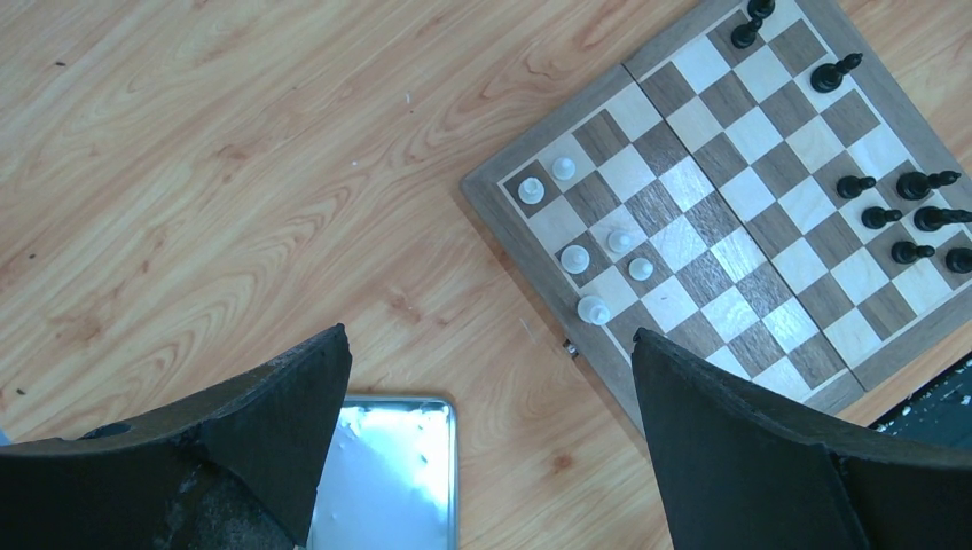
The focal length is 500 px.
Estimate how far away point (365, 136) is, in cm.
38.1
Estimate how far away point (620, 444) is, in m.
0.376
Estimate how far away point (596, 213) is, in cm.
34.9
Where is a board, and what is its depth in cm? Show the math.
Position in the image: (713, 149)
Opposite edges: (579, 349), (910, 105)
Size in pixels = √((910 − 579)² + (349 − 105)²) = 411 px
Real size ≈ 28.5 cm
Depth = focal length × real size ÷ size in pixels = 500 × 28.5 ÷ 411 = 34.7 cm
